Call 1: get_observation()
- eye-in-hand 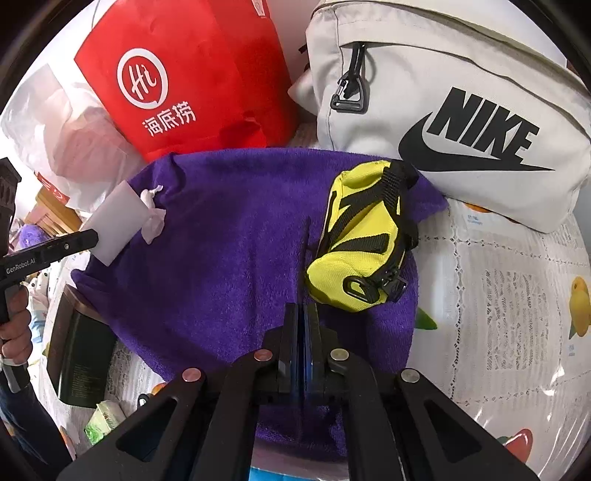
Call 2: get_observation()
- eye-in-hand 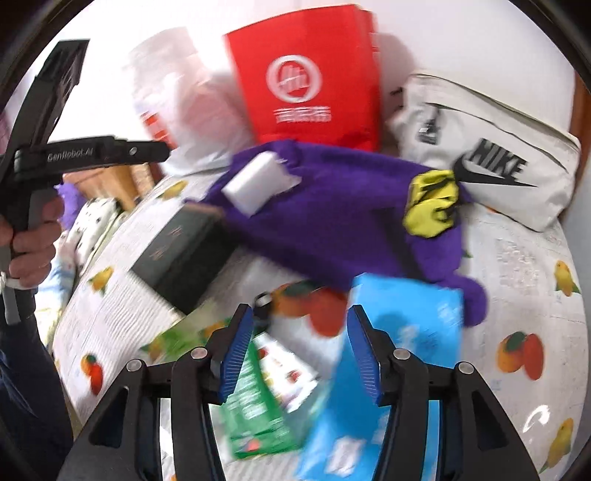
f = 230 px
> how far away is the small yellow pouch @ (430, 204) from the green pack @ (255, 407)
25.5 cm
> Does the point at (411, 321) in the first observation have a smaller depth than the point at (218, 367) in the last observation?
no
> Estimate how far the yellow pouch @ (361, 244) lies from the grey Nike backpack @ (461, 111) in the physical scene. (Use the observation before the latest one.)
12.6 cm
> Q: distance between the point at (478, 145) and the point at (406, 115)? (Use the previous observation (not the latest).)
6.0 cm
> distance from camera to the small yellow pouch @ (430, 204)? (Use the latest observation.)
21.2 cm
